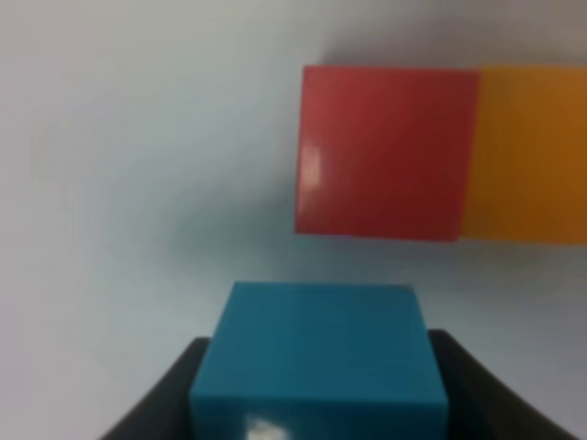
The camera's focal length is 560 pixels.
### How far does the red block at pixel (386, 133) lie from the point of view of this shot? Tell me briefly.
Close to 0.130m.

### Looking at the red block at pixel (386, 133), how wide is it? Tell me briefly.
Maybe 0.040m.

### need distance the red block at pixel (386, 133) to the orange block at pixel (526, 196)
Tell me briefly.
Around 0.036m.

